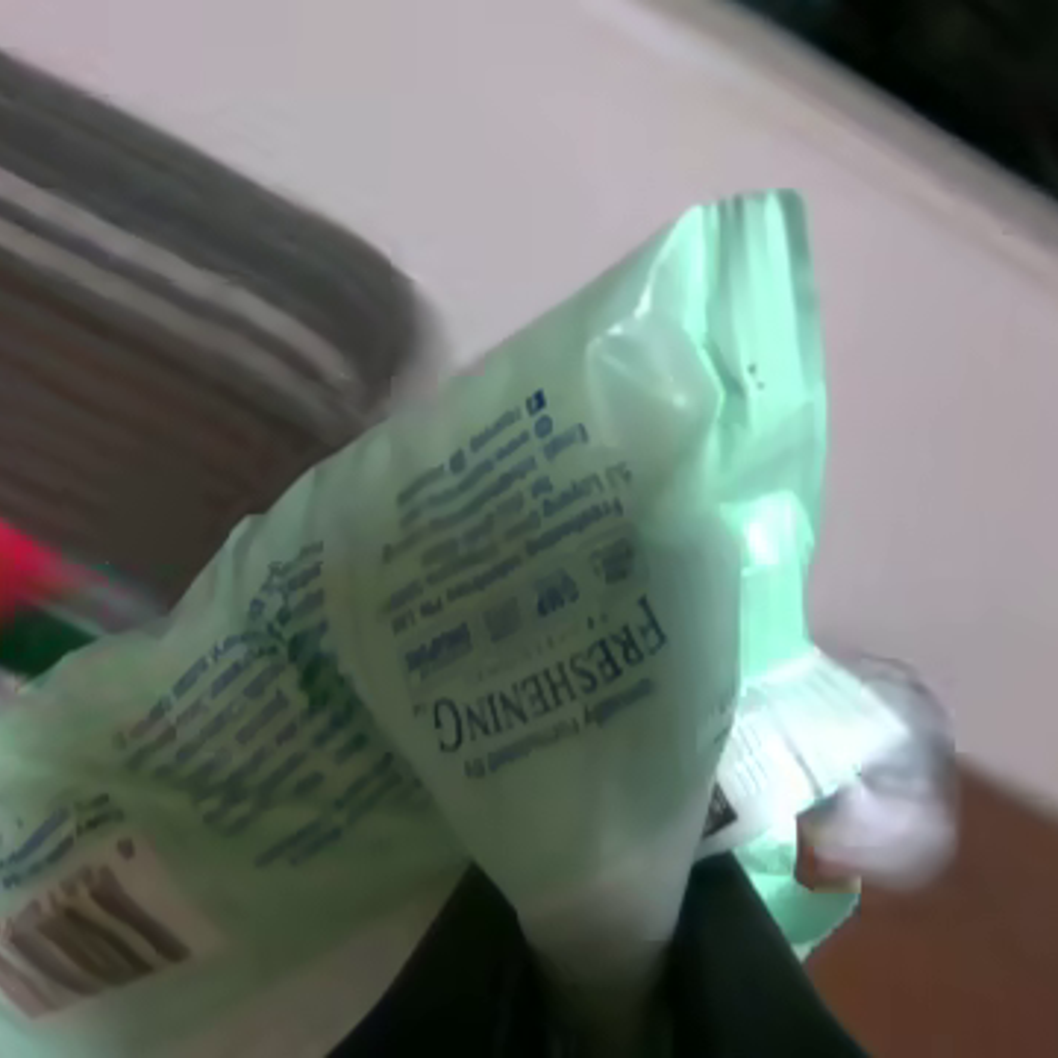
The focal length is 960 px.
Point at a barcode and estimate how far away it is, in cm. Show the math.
Position in the image: (80, 944)
Edges: (42, 901), (104, 990)
Size in pixels = sqrt((104 - 42)^2 + (990 - 901)^2) = 108 px
True size ≈ 1.4 cm
Distance from the camera = focal length * true size / size in pixels = 960 * 1.4 / 108 = 12.4 cm
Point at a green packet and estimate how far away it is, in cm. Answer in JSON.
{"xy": [439, 674], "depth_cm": 8.7}
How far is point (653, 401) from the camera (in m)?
0.09
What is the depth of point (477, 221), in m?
0.54
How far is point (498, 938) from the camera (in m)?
0.07
